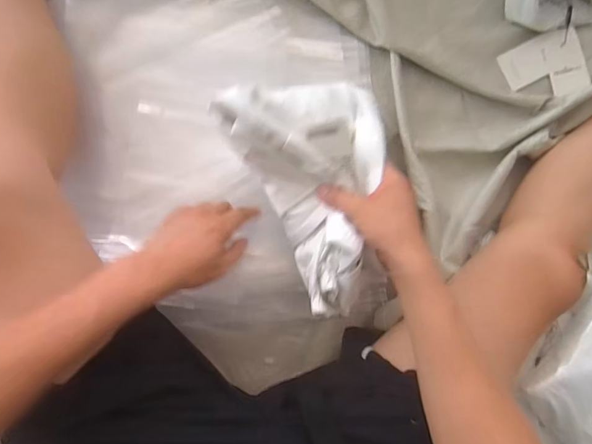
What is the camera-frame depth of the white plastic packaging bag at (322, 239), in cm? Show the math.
Edge pixels: (233, 86), (347, 316)
Real span across the view: about 31.9 cm
Span in pixels = sqrt((347 - 233)^2 + (316 - 86)^2) = 257 px
Focal length: about 380 px
Depth = focal length * real span / span in pixels = 380 * 31.9 / 257 = 47.2 cm
